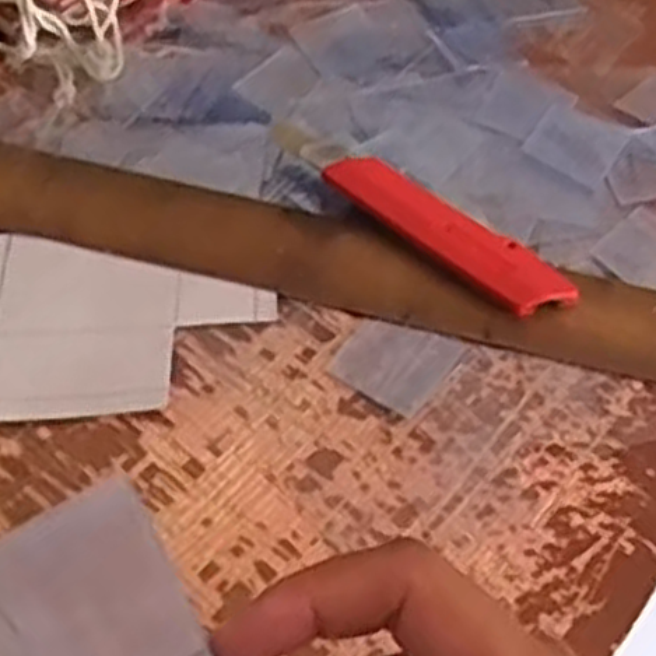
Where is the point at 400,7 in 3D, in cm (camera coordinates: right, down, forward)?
(4.3, -19.1, 58.9)

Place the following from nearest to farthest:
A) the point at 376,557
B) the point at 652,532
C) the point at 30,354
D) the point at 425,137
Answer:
the point at 376,557 < the point at 652,532 < the point at 30,354 < the point at 425,137

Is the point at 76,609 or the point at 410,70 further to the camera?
the point at 410,70

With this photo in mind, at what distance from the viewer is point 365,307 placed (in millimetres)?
479

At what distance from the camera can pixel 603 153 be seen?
1.727ft

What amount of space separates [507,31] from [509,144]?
99 millimetres

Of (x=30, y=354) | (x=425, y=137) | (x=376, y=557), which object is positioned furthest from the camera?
(x=425, y=137)

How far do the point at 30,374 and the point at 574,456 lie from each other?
23.7 cm

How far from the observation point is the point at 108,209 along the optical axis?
50.8 centimetres

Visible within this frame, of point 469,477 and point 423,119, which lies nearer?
point 469,477

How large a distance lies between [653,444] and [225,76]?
30.5 cm

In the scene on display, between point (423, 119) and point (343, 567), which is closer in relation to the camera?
point (343, 567)

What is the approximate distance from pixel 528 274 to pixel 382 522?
0.438ft

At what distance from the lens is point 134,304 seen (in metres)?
0.48

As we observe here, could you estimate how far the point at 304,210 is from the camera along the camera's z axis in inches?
20.06

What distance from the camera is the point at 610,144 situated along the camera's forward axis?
1.742 feet

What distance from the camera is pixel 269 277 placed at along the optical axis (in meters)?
0.49

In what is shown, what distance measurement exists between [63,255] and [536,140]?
0.802ft

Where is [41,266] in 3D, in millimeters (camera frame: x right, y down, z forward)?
(-132, -30, 496)

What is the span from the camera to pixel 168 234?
498 mm

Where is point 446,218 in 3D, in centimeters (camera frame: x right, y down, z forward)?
(5.7, -5.2, 47.9)

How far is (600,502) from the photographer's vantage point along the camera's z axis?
1.380ft

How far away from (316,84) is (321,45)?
2.9 centimetres
